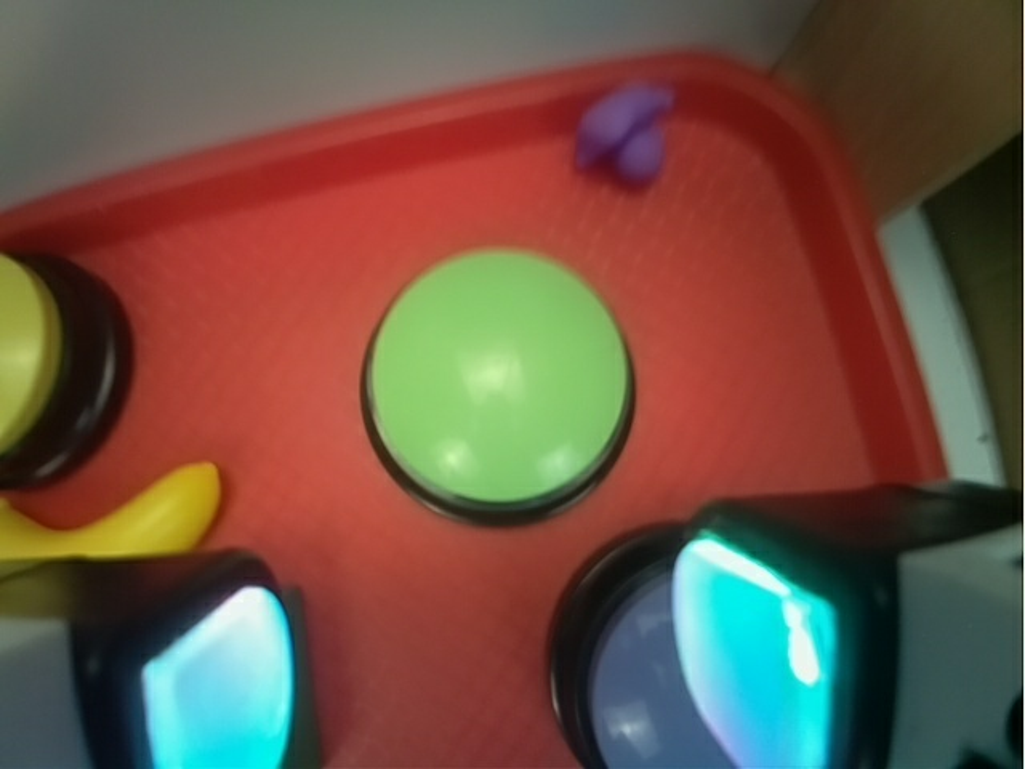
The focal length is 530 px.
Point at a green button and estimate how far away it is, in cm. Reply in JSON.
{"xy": [498, 380], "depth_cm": 14.2}
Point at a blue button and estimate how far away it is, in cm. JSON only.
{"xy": [641, 689], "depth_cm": 13.4}
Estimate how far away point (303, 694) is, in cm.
15.9
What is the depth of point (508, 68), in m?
0.180
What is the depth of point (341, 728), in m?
0.162
